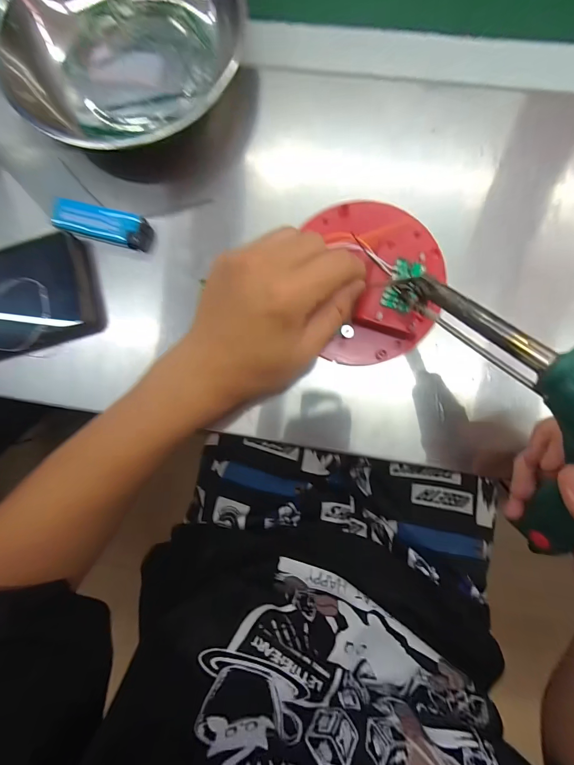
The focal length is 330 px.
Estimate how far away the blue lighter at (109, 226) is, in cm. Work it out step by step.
Endpoints: (52, 211), (155, 237)
True size ≈ 8.5 cm
Size in the image = √((155 - 52)² + (237 - 211)²) = 106 px
Depth = focal length · true size / size in the image = 330 · 8.5 / 106 = 26.5 cm
